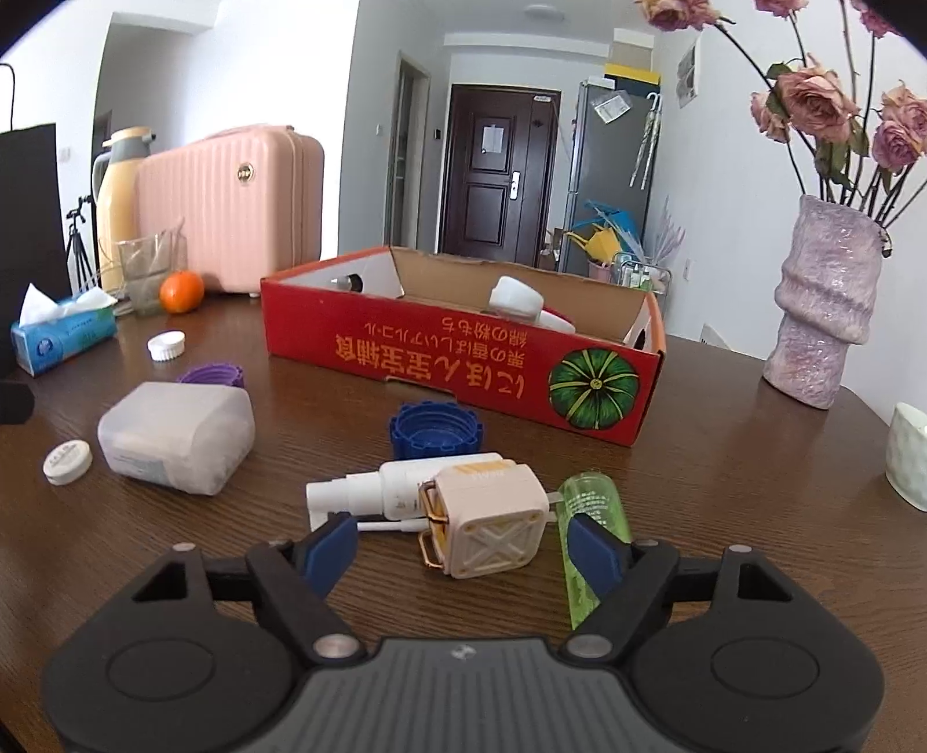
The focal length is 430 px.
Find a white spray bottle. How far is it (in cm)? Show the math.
Pixel: (400, 487)
Edge pixels: (402, 461), (408, 519)
Size in pixels = sqrt((408 - 402)^2 + (519 - 461)^2) = 58 px
Physical size ≈ 2.7 cm
Distance = focal length * physical size / size in pixels = 430 * 2.7 / 58 = 20.0 cm
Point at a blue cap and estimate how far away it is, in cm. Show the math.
Pixel: (435, 430)
Edge pixels: (388, 433), (482, 424)
Size in pixels = sqrt((482 - 388)^2 + (433 - 424)^2) = 94 px
Physical size ≈ 5.4 cm
Distance = focal length * physical size / size in pixels = 430 * 5.4 / 94 = 24.7 cm
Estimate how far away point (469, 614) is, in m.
0.162
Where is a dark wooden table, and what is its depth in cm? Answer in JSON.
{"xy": [725, 464], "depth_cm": 27.2}
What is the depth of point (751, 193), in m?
0.937
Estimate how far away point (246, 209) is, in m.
0.454
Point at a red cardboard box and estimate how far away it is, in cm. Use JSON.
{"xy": [464, 359], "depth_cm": 29.4}
